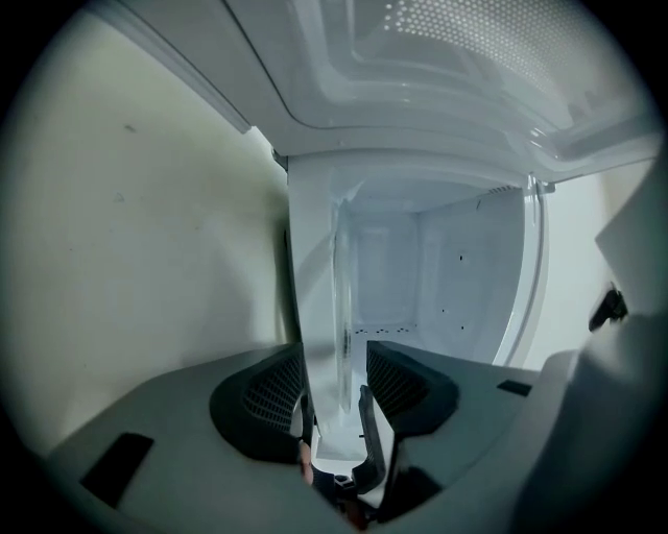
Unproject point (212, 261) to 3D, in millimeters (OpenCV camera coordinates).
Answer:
(-84, -4, 92)

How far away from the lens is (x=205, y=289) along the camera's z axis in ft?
0.277

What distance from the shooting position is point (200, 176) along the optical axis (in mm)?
76

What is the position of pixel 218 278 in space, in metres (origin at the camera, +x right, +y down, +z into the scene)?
(-0.086, 0.009, 0.100)

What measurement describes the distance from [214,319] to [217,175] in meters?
0.103

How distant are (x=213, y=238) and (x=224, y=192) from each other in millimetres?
38

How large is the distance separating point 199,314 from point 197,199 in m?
0.072

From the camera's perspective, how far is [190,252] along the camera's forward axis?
0.243 ft

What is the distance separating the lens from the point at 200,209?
0.080 metres

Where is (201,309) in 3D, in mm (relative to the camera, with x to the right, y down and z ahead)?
(-84, 27, 80)

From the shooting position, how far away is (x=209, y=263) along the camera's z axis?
0.089 m

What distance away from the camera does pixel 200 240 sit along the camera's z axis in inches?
3.21

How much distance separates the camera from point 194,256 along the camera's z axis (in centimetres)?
7.7

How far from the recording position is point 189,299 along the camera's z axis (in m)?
0.072

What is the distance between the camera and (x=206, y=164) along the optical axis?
78 mm
